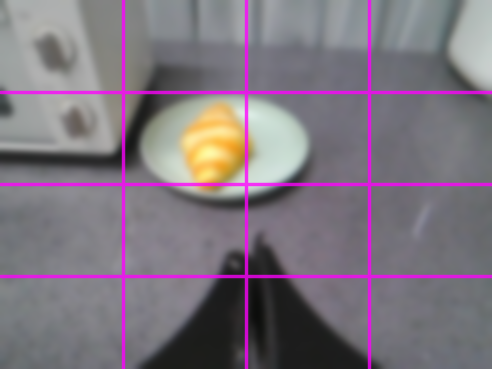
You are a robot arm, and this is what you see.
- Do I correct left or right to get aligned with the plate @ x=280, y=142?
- Right
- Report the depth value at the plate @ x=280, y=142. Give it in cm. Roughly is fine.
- Approximately 48 cm
